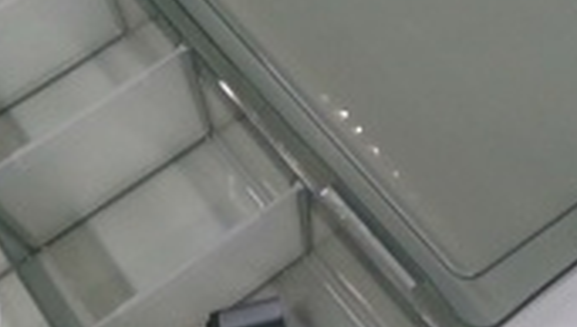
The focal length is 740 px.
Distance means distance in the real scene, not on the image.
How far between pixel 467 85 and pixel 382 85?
0.082 feet

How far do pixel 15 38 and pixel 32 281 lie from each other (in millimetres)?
74

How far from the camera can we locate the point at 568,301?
19.7 cm

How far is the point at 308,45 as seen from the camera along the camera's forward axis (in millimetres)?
230

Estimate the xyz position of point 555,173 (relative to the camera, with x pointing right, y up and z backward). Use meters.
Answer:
(0.075, -0.003, -0.207)

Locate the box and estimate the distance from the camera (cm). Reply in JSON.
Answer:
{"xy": [79, 119], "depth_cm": 17.9}

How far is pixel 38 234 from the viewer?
201 millimetres

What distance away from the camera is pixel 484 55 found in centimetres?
22.8

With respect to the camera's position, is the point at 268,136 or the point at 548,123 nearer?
the point at 268,136

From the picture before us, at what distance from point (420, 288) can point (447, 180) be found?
2.07 inches

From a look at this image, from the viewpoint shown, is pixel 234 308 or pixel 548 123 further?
pixel 548 123

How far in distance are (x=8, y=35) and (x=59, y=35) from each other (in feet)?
0.054

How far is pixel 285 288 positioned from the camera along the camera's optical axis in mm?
199

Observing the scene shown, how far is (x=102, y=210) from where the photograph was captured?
0.212m

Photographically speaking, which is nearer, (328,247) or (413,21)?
(328,247)

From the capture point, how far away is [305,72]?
22.6 centimetres

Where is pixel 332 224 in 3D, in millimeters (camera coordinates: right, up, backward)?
(10, -15, -174)

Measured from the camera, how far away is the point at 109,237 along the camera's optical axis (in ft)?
0.684
